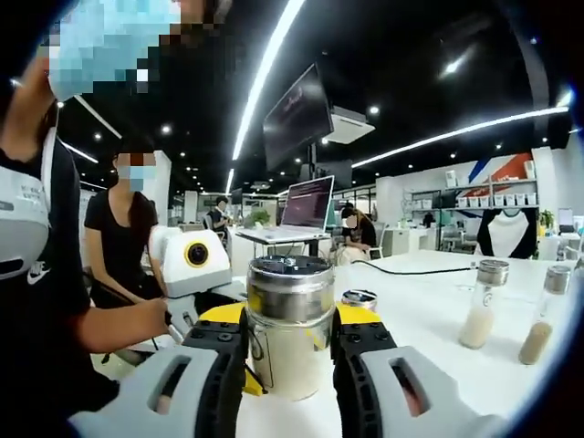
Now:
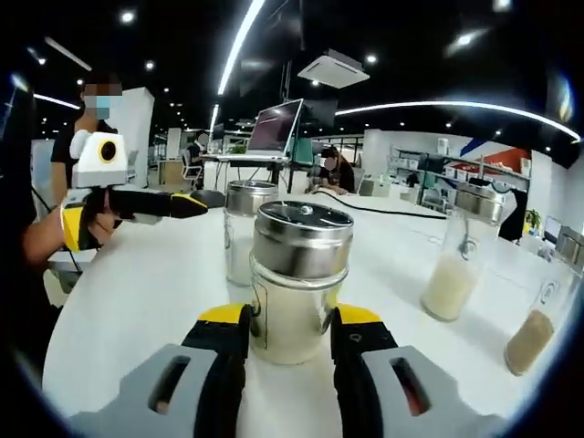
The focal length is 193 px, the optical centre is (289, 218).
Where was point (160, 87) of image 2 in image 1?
[176, 151]
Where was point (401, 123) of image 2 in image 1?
[410, 165]
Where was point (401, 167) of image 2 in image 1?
[415, 209]
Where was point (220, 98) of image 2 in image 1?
[235, 162]
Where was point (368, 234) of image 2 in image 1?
[409, 295]
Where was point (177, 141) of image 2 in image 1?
[194, 204]
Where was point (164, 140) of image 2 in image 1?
[181, 202]
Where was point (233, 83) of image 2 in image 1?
[246, 147]
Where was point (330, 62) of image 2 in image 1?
[336, 119]
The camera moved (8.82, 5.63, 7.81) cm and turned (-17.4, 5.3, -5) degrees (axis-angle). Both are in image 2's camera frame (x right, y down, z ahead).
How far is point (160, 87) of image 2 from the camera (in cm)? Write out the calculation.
Same point in image 1: (176, 151)
Lens distortion: too large to triangulate
Depth ≈ 323.9 cm
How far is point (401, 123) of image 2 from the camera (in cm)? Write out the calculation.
Same point in image 1: (410, 165)
Lens distortion: too large to triangulate
Depth ≈ 442.6 cm
